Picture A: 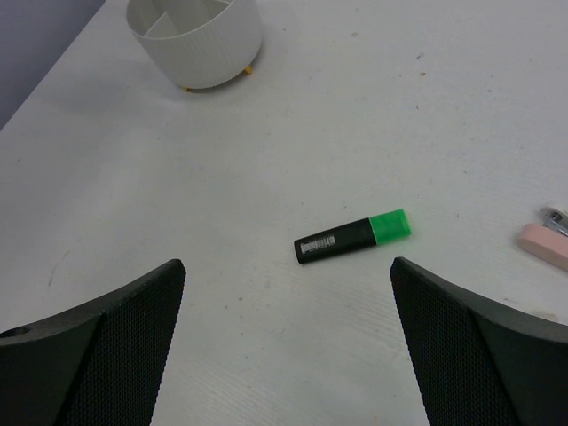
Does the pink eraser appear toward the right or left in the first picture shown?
Right.
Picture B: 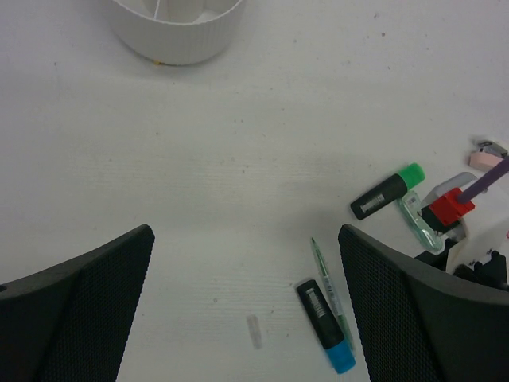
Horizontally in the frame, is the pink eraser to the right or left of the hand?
Right.
